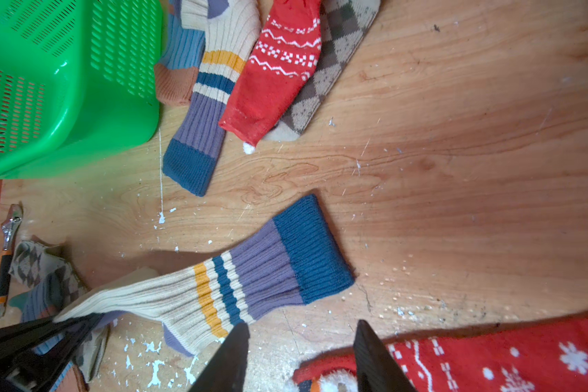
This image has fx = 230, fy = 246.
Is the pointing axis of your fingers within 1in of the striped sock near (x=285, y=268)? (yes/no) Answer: no
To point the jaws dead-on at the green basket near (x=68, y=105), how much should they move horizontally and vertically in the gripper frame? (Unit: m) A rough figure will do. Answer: The gripper should go 0.20m to the left and 0.07m up.
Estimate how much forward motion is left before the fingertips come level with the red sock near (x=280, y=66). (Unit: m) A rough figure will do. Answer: Still 0.17m.
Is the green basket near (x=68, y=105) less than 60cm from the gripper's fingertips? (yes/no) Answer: yes
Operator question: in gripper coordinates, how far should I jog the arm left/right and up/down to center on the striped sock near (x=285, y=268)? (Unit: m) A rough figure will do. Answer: The alignment correction needed for the striped sock near (x=285, y=268) in the gripper frame is 0.02m to the left and 0.05m down.
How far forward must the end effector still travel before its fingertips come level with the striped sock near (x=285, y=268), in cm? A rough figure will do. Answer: About 9cm along the axis.
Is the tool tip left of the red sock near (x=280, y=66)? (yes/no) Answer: no
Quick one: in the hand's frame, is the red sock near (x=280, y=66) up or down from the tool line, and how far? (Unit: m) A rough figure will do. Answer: For the arm to point straight at the red sock near (x=280, y=66), its up/down shift in the gripper's own frame is 0.10m up.
